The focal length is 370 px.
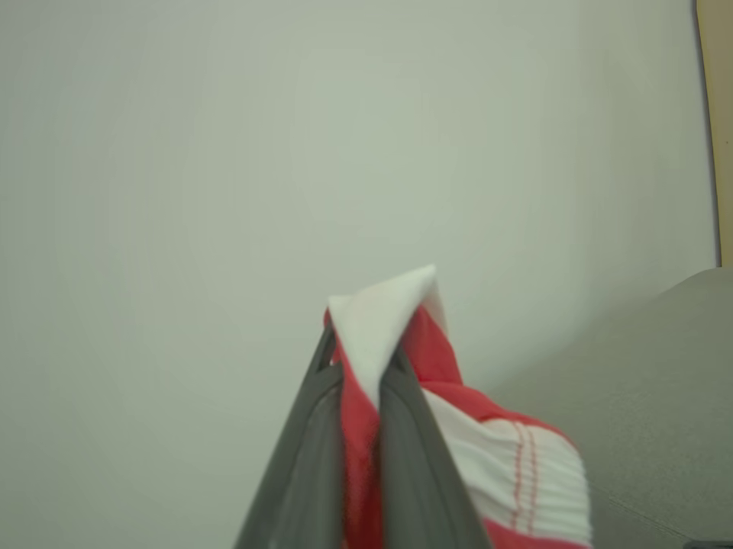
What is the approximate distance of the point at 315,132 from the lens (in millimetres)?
743

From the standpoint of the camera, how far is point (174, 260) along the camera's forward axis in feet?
2.113

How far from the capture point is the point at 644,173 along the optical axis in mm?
1191

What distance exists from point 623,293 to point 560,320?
29.6cm

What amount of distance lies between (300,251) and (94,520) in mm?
580

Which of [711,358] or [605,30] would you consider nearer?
[711,358]

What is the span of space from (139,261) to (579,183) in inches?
43.52

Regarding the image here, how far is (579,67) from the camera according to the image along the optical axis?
104.5 cm

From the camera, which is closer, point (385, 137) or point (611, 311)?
point (385, 137)

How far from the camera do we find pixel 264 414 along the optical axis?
2.318 feet

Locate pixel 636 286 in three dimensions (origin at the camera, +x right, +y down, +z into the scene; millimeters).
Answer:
(870, 38, 1182)

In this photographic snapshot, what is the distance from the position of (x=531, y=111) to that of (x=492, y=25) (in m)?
0.228

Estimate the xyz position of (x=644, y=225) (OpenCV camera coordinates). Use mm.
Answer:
(906, -161, 1200)

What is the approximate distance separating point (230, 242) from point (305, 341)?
9.39 inches

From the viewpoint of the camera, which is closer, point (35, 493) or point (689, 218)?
point (35, 493)

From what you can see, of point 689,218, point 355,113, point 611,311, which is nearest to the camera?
point 355,113

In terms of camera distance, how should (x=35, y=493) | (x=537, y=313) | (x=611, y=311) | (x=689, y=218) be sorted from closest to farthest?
(x=35, y=493)
(x=537, y=313)
(x=611, y=311)
(x=689, y=218)

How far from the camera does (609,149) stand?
3.647 feet

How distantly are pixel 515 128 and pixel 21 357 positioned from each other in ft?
3.653

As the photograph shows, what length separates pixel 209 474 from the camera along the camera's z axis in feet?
2.165

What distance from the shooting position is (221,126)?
2.198 ft

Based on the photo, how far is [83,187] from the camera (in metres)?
0.588

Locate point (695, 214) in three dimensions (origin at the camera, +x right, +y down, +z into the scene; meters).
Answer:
(1.165, -0.214, 1.288)
